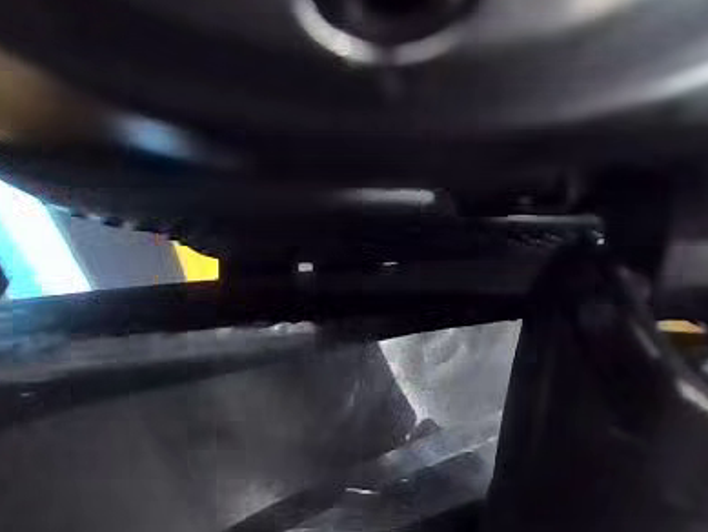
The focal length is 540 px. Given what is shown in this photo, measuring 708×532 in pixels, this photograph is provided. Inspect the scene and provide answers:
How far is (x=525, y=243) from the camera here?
76 millimetres

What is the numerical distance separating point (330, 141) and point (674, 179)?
0.108ft

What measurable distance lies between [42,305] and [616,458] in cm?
8.2

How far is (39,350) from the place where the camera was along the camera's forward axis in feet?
0.241

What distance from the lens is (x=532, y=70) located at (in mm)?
47

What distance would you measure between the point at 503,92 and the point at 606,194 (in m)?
0.019

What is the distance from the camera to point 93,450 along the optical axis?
0.074 metres

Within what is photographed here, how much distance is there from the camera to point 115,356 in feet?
0.246

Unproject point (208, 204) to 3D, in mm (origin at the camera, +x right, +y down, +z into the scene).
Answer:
(-16, -6, 64)

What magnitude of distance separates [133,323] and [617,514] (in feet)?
0.222

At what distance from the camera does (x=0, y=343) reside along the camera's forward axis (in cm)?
7.3

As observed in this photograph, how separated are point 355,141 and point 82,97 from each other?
0.024m

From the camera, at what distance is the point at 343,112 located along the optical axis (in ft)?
0.166

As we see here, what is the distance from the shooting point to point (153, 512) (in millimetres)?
78

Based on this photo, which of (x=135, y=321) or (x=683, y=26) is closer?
(x=683, y=26)

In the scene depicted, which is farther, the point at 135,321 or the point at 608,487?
the point at 135,321

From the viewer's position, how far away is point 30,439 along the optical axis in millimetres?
71

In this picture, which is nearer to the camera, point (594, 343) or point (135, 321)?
point (594, 343)

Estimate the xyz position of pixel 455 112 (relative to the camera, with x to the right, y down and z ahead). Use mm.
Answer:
(9, -13, 49)

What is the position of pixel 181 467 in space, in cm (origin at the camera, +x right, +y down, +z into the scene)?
(-2.6, 3.0, 7.8)
